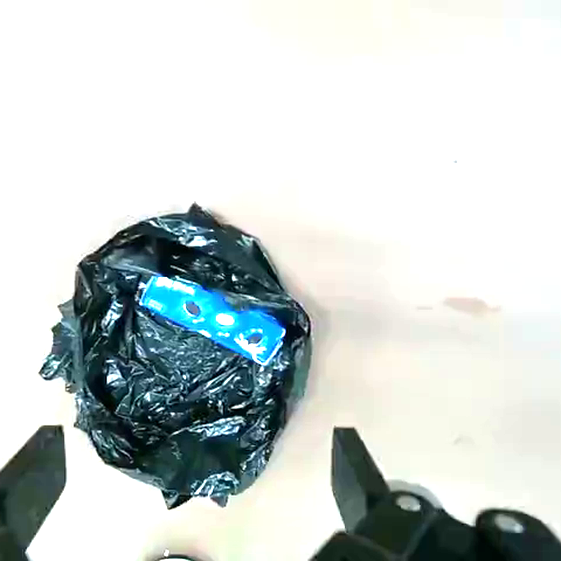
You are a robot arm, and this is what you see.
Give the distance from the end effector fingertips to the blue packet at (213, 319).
Estimated at 398 mm.
